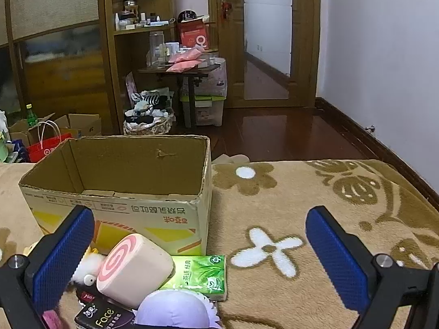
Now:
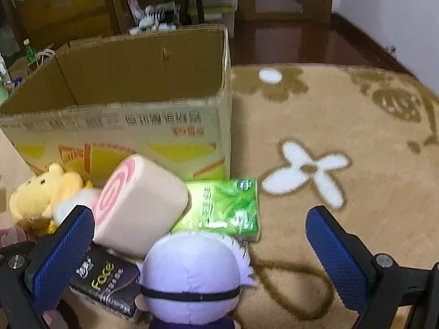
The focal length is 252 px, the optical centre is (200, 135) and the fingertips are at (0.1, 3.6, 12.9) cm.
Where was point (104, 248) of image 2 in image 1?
[106, 298]
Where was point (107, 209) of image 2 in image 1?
[112, 270]
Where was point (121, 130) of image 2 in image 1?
[126, 214]
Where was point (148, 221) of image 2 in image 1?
[142, 282]
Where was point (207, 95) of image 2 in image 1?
[190, 196]
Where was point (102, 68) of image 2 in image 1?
[108, 159]
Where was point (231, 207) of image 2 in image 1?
[205, 275]
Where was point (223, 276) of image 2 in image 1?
[197, 318]
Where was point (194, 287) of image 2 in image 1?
[175, 323]
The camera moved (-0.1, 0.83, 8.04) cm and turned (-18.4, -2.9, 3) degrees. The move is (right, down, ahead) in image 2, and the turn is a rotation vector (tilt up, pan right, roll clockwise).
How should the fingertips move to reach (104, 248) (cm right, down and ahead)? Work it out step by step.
Same point in image 1: (106, 298)
Lens distortion: too large to triangulate
Depth ≈ 19.0 cm
Right of the camera ≈ -8.3 cm
Down from the camera ≈ 9.8 cm
From the fingertips = (right, down, depth) − fingertips = (-8.3, 9.8, 19.0) − (0.1, 3.6, 12.9) = (-8.4, 6.2, 6.1) cm
Would the fingertips close on that exact spot? no
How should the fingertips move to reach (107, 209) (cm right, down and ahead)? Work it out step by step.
Same point in image 1: (112, 270)
Lens distortion: too large to triangulate
Depth ≈ 17.4 cm
Right of the camera ≈ -7.0 cm
Down from the camera ≈ 5.6 cm
From the fingertips = (right, down, depth) − fingertips = (-7.0, 5.6, 17.4) − (0.1, 3.6, 12.9) = (-7.1, 2.0, 4.5) cm
Would the fingertips close on that exact spot? no
